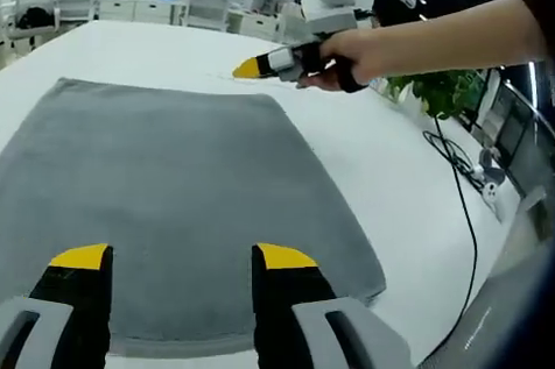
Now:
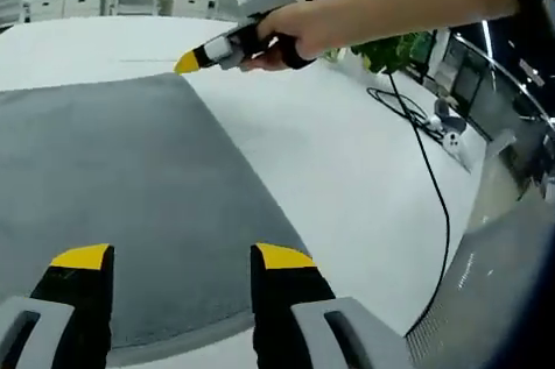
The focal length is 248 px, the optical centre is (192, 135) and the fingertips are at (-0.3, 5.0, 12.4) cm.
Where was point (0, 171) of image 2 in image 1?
[89, 159]
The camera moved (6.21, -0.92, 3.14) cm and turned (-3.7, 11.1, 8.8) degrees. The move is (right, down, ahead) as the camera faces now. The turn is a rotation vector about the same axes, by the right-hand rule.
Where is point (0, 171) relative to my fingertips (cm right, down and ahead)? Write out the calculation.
In image 1: (89, 159)
Lens distortion: too large to triangulate
Depth ≈ 19.4 cm
Right of the camera ≈ -19.6 cm
Down from the camera ≈ 3.7 cm
From the fingertips = (right, down, depth) - fingertips = (-19.6, 3.7, 19.4) - (-0.3, 5.0, 12.4) = (-19.3, -1.3, 7.0) cm
Between the fingers? no
